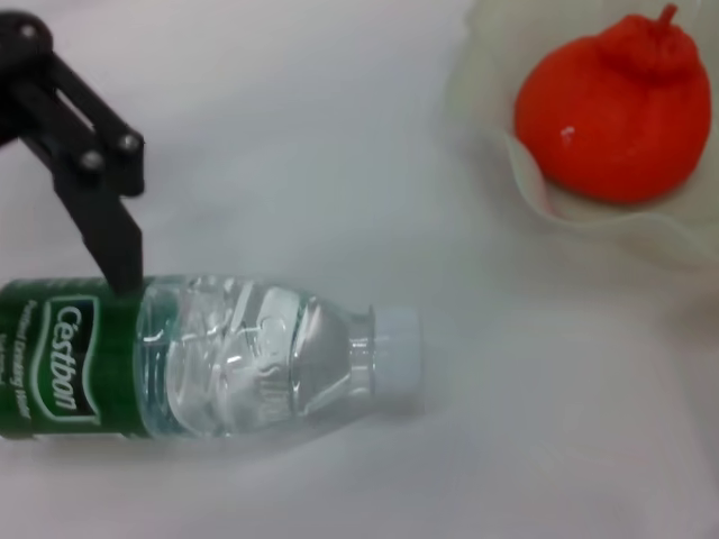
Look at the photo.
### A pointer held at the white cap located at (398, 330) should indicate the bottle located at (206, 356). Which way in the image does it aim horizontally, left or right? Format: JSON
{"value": "left"}

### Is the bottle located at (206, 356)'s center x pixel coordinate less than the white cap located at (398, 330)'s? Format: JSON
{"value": "yes"}

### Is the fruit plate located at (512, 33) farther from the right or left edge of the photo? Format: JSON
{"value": "left"}

